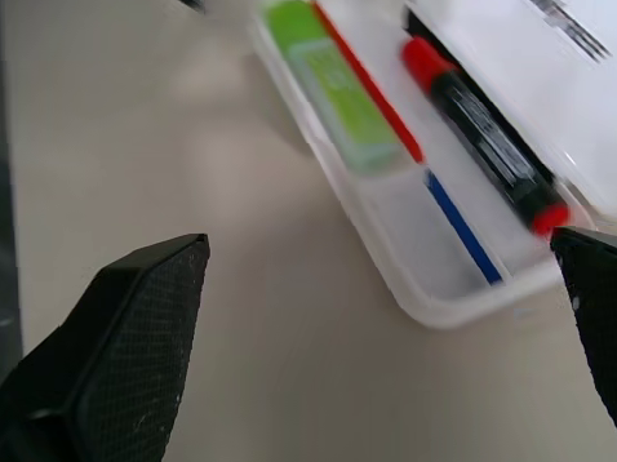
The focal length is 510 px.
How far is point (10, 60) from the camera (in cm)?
26.3
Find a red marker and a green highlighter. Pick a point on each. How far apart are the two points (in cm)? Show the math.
Red marker: pixel (369, 85), depth: about 23.4 cm
Green highlighter: pixel (367, 143), depth: about 21.7 cm
Gap across the image: about 2.9 cm
Depth gap = 23.4 - 21.7 = 1.7 cm
Straight-line distance = sqrt(gap across the image^2 + depth gap^2) = sqrt(2.9^2 + 1.7^2) = 3.4 cm
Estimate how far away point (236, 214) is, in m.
0.21
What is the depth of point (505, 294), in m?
0.19
